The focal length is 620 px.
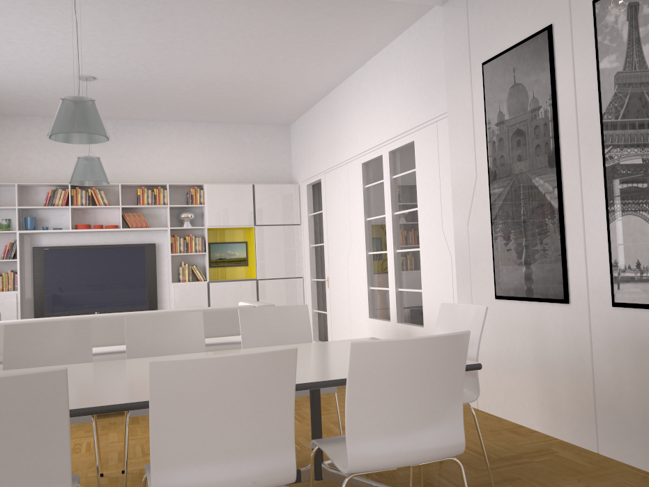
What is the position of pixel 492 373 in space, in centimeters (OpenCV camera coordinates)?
(127, 98, 467)

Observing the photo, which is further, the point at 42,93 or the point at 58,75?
the point at 42,93

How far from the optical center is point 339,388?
19.4 feet

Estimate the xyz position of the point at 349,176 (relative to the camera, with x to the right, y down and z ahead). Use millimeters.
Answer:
(316, -845, 7749)

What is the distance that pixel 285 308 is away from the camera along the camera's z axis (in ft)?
13.7

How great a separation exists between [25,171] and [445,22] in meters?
6.50

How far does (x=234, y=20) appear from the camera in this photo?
5762mm

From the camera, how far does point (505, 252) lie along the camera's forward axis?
14.6 feet

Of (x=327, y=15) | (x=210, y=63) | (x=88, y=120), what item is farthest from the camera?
(x=210, y=63)

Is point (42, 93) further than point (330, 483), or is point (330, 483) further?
point (42, 93)

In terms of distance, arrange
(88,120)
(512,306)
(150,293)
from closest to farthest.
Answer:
(512,306) < (88,120) < (150,293)

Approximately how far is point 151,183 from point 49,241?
166 cm

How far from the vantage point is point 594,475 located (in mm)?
3307

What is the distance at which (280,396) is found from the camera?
2.06 m

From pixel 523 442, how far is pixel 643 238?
5.00 feet

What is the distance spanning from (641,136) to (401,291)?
3594 mm

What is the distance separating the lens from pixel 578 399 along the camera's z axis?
12.5 ft

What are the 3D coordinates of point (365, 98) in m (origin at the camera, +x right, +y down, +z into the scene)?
(0.48, -1.69, 7.19)

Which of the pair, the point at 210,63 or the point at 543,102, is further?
the point at 210,63

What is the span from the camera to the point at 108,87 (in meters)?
7.69

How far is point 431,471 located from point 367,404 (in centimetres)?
157

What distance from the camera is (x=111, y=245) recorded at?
9030mm

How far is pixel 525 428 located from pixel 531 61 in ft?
8.19
